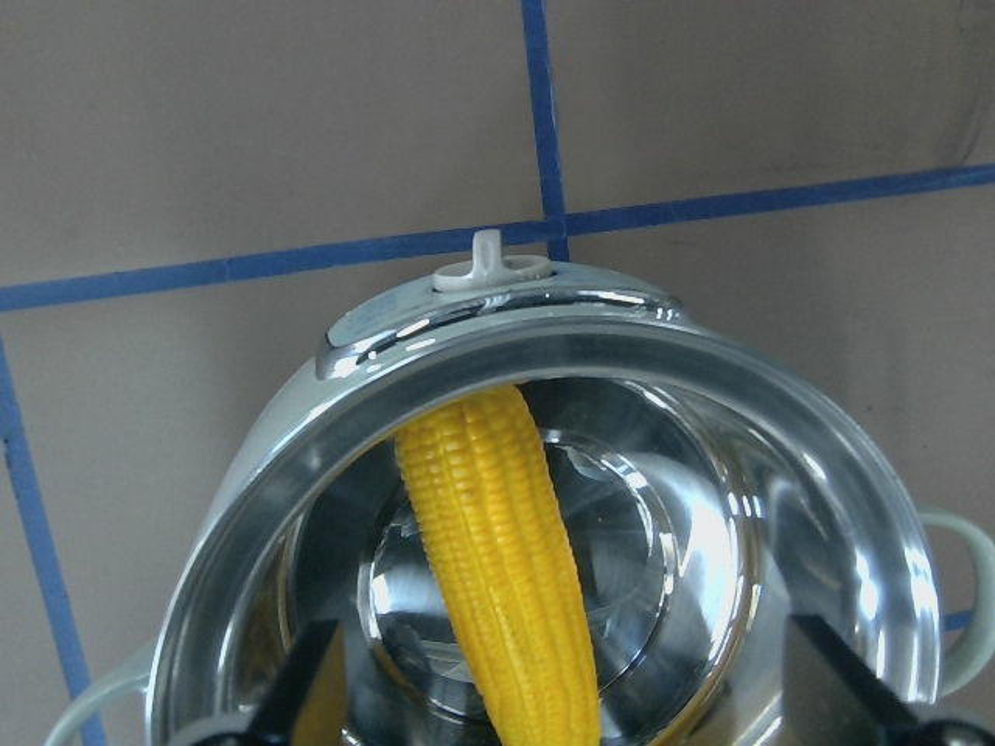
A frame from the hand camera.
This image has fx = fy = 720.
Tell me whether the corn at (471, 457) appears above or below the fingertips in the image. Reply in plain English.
In the image, the corn at (471, 457) is above the fingertips.
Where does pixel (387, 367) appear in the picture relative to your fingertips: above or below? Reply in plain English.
Pixel (387, 367) appears above the fingertips in the picture.
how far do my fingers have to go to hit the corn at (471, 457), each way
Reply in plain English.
2.2 cm left, 2.3 cm up and 7.6 cm forward in the gripper frame.
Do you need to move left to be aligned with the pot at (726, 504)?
nope
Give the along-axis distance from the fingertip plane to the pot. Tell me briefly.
Approximately 12.3 cm.
